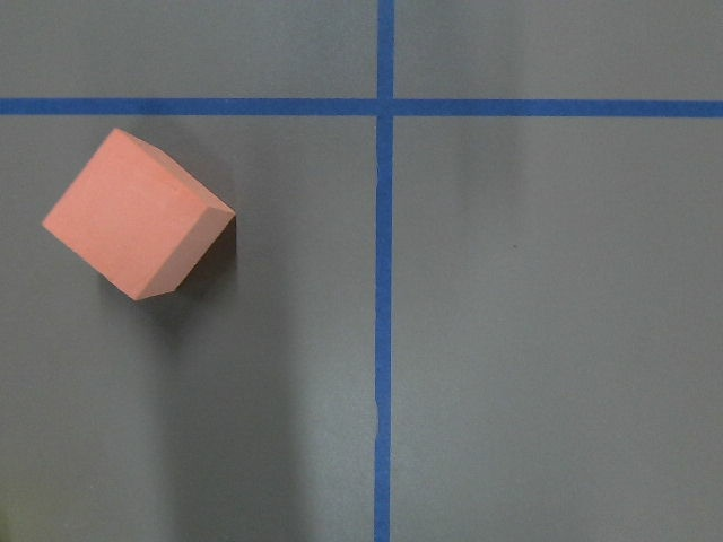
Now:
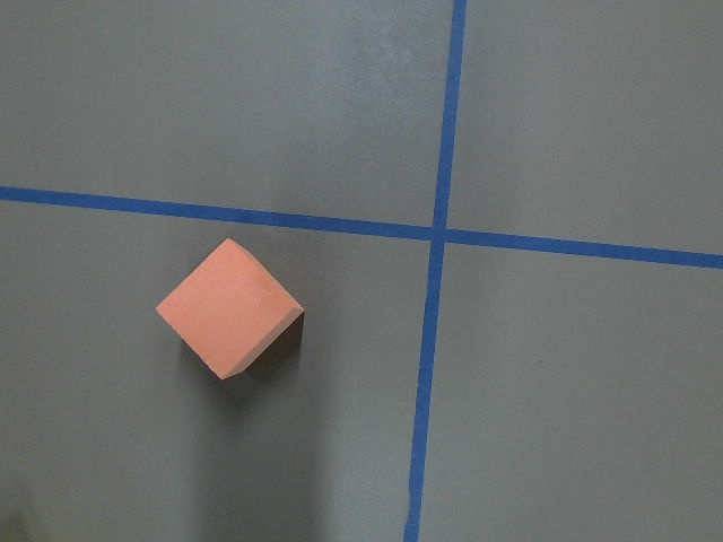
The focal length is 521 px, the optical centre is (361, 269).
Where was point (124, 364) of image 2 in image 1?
[36, 296]
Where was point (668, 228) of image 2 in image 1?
[657, 74]
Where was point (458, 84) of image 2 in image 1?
out of view
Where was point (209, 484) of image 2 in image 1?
[154, 418]
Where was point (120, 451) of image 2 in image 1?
[48, 392]
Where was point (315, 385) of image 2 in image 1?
[259, 298]
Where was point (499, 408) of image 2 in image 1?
[470, 302]
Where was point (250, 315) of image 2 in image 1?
[154, 220]
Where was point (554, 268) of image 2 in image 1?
[524, 135]
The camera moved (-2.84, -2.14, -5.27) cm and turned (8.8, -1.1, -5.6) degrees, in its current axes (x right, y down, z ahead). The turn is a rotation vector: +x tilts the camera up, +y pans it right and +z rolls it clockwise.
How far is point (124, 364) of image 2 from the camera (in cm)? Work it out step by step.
Same point in image 1: (36, 296)
Lens distortion: small
Corrected for the turn = (36, 296) rotated by (-8.8, 1.1, 5.6) degrees = (40, 345)
Disparity in x = 40 - 124 = -84 px
Pixels from centre = 40 - 361 = -321 px
Depth = (focal length * move right - pixels from centre * move ahead) / disparity = (521 * (-2.84) - (-321) * (-5.27)) / (-84) = (-1479.64 - 1691.67) / (-84) = -3171.31 / (-84) = 37.8 cm
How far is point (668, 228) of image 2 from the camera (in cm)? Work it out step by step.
Same point in image 1: (657, 74)
Lens distortion: small
Corrected for the turn = (657, 74) rotated by (-8.8, 1.1, 5.6) degrees = (672, 188)
Disparity in y = 188 - 228 = -40 px
Pixels from centre = 188 - 269 = -81 px
Depth = (focal length * move down - pixels from centre * move ahead) / disparity = (521 * (-2.14) - (-81) * (-5.27)) / (-40) = (-1114.94 - 426.87) / (-40) = -1541.81 / (-40) = 38.5 cm
